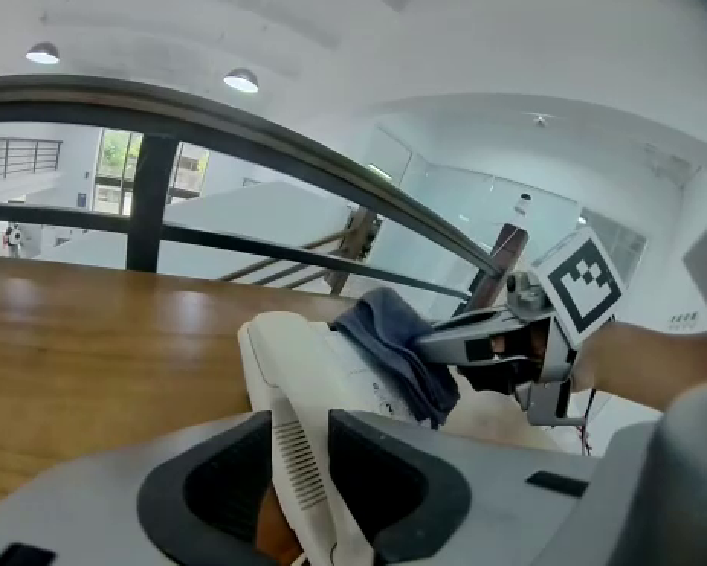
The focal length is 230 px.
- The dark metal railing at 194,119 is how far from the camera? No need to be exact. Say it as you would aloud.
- Twenty-seven centimetres.
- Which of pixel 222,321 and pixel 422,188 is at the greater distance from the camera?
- Pixel 422,188.
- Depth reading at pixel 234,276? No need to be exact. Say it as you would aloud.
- One hundred eighty-seven centimetres.
